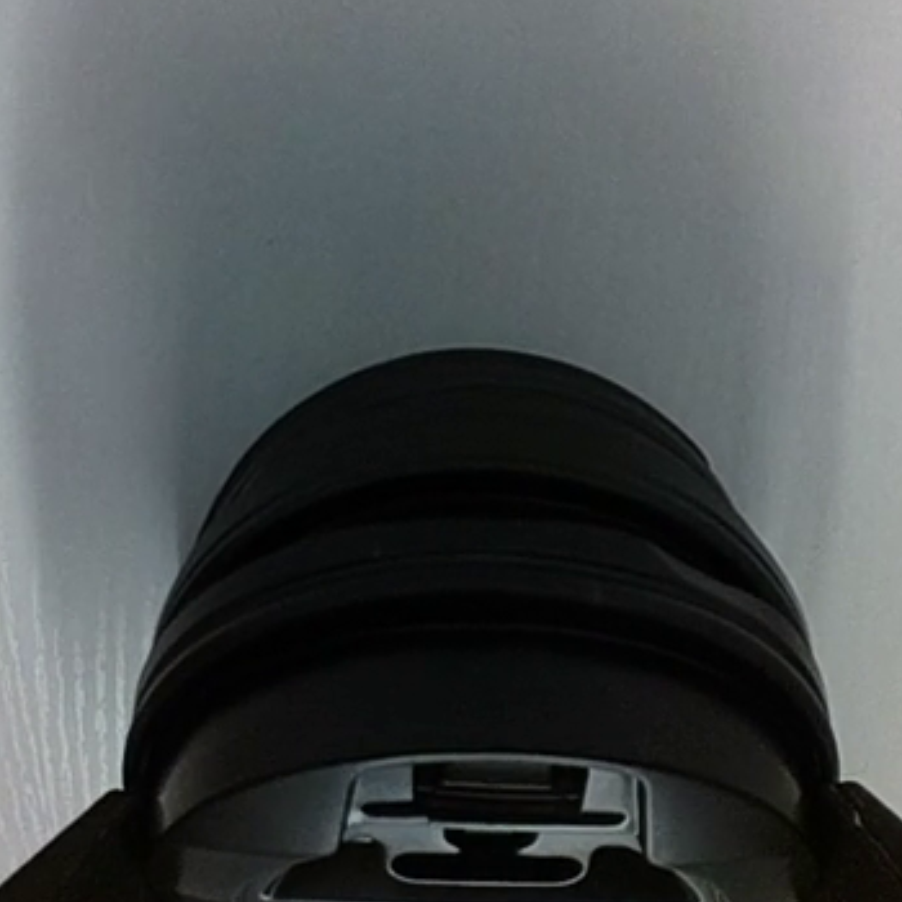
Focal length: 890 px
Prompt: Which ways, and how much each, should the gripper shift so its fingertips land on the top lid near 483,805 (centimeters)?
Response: Travel 0.0 cm left, 2.1 cm up and 1.0 cm back.

